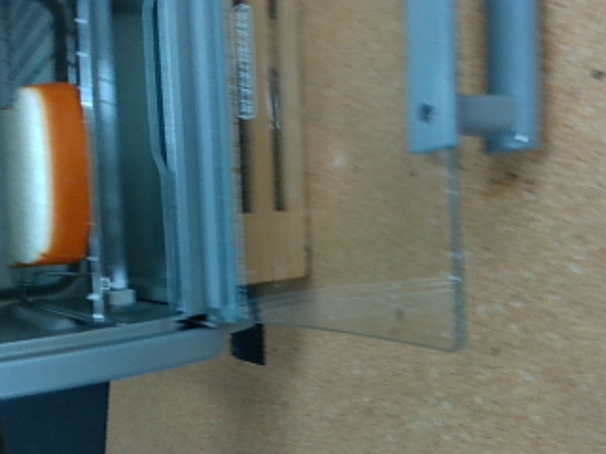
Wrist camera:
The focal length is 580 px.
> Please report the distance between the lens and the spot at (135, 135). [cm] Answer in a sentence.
Seen from the camera, the spot at (135, 135) lies at a depth of 40.4 cm.
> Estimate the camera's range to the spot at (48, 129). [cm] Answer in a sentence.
The range from the camera to the spot at (48, 129) is 29.3 cm.
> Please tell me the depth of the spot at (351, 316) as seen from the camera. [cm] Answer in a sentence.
The spot at (351, 316) sits 34.6 cm from the camera.
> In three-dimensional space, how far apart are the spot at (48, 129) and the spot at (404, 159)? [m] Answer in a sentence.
A string stretched from the spot at (48, 129) to the spot at (404, 159) would measure 0.182 m.
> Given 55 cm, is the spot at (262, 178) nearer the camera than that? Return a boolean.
true
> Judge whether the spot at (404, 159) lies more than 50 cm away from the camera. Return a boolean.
false
